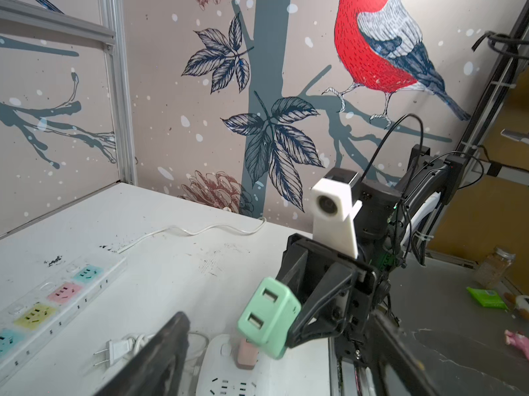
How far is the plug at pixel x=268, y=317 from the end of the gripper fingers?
0.063 metres
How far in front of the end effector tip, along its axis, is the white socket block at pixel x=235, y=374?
0.115 metres
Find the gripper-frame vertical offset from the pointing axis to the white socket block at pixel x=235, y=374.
0.270 metres down
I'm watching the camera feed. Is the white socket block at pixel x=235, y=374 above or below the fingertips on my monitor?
below
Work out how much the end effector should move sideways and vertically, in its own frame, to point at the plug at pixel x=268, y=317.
0.004 metres left and 0.050 metres down
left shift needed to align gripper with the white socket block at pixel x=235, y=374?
yes
